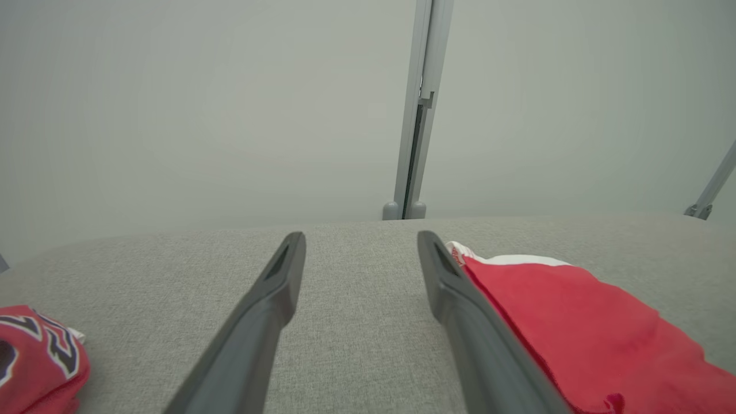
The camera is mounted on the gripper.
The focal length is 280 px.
Pixel (132, 66) has a depth from the camera of 19.3 in.
Between the grey post seen at (413, 114) and pixel (209, 307), the more distant from the lens is the grey post seen at (413, 114).
Measured in 3D, the distance from the grey post seen at (413, 114) to pixel (209, 307) is 21.7 in.
Depth-wise, of pixel (547, 24) and pixel (681, 193), the nearer is pixel (547, 24).
The scene depth at pixel (95, 342) is 7.7 in.
In this photo, of pixel (528, 340) and pixel (679, 133), the more distant one is pixel (679, 133).
